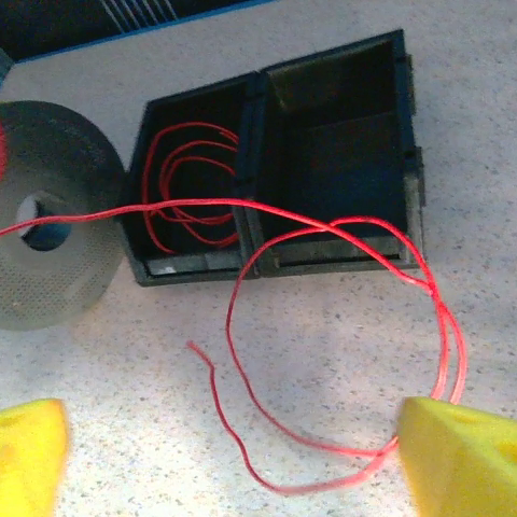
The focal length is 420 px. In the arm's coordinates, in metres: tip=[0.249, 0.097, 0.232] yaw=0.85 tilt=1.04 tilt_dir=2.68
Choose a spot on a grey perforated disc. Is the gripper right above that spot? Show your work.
Grey perforated disc: at (12, 285)
Spot straight below the gripper: (372, 474)
Offset right in the picture ~ -0.254 m
Offset up in the picture ~ 0.145 m
Picture right, in the arm's axes = (cos(yaw), sin(yaw)) = (cos(0.85), sin(0.85)) = (0.660, 0.751)
Picture up, in the arm's axes = (-sin(yaw), cos(yaw)) = (-0.751, 0.660)
Move = offset right * picture right + offset up * picture up = -0.254 * (0.660, 0.751) + 0.145 * (-0.751, 0.660) = (-0.277, -0.095) m
New position = tip + move = (0.249, 0.097) + (-0.277, -0.095) = (-0.028, 0.002) m
Length of the move = sqrt((-0.277)**2 + (-0.095)**2) = 0.293 m
Lined up (within 0.02 m)? 0.293 >= 0.02, so no
